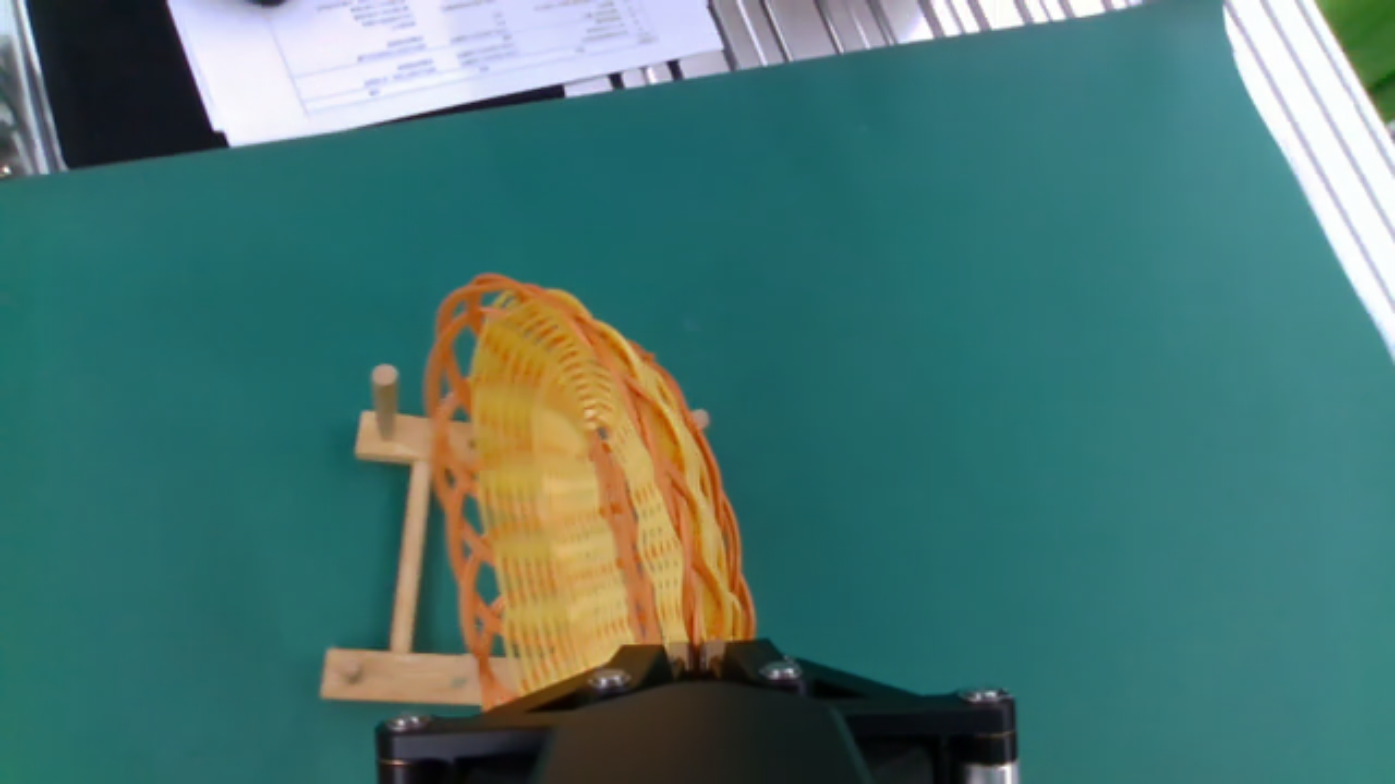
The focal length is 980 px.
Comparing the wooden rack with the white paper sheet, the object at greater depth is the white paper sheet.
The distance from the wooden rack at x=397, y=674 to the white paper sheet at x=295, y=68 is 33.0cm.
